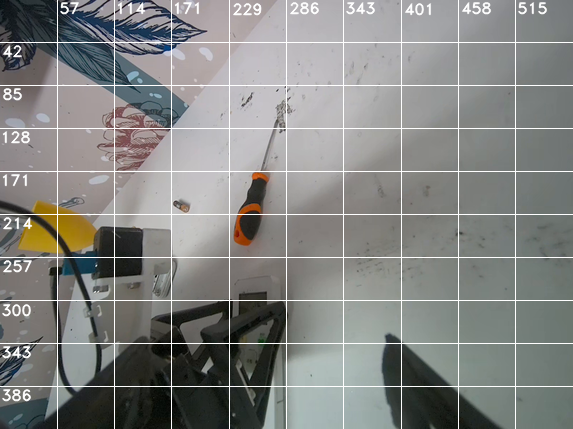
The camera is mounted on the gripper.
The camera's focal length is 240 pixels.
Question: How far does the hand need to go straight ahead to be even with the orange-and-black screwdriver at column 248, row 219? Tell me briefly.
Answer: 16.8 cm from the fingertips.

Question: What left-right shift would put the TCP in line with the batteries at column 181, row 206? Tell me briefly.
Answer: Roughly 13.6 cm left.

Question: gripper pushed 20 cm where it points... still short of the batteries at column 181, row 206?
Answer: yes

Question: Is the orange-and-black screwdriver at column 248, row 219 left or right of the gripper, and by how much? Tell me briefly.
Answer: Something like 1.8 cm left.

